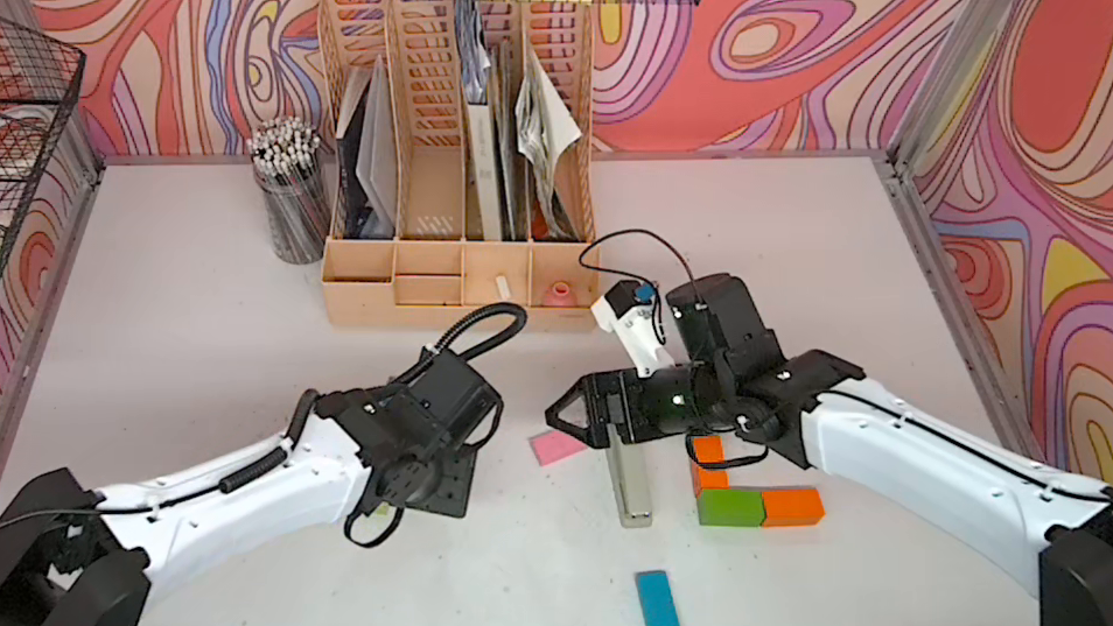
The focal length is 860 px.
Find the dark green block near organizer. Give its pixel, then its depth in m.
(728, 507), 0.913 m
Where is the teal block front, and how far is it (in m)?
(659, 612), 0.832 m
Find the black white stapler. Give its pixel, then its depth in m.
(631, 470), 0.898 m
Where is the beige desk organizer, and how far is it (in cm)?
(467, 126), 88.0 cm
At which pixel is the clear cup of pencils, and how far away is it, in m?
(292, 164), 0.977 m
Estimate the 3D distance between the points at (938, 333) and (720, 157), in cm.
37.2
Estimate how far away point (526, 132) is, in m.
0.97
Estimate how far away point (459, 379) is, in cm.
67.4
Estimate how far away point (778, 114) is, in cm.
123.0
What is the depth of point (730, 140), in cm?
125.7
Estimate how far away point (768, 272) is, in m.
1.12
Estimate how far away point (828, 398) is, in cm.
60.7
